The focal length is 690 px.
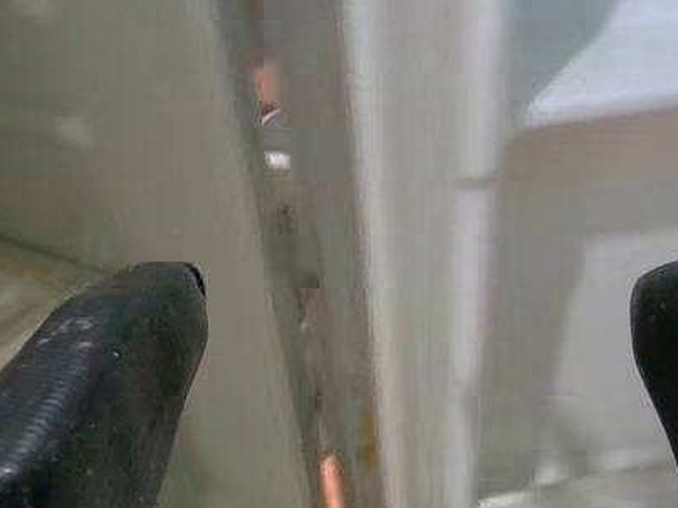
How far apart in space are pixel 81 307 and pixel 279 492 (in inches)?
17.69

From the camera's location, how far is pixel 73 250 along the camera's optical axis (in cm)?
42.1

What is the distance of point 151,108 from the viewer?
0.327 meters

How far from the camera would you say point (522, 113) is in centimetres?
22.3

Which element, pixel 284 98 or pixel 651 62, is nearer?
pixel 651 62

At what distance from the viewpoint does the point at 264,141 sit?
1.033 ft

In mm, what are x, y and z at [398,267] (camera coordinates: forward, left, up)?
(306, -27, -6)

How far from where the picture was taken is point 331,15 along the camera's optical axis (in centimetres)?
26.4

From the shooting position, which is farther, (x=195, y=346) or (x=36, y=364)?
(x=195, y=346)

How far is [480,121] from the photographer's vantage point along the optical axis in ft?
0.673

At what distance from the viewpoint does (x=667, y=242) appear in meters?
0.340

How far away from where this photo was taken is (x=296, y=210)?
33.2 centimetres

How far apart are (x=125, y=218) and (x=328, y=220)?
12.6 centimetres

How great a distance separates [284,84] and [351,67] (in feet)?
0.119

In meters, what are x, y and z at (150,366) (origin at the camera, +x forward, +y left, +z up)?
(0.080, 0.022, -0.013)

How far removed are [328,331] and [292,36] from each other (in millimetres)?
163

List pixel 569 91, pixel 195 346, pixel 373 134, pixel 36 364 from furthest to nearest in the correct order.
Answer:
pixel 373 134
pixel 569 91
pixel 195 346
pixel 36 364

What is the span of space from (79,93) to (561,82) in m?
0.230

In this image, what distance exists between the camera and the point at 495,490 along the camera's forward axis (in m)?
0.352

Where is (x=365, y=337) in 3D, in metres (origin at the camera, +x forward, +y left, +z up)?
(0.363, -0.014, -0.044)

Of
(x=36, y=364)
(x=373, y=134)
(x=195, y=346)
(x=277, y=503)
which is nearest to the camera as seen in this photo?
(x=36, y=364)

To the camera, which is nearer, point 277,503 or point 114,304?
point 114,304

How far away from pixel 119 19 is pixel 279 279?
14.5cm
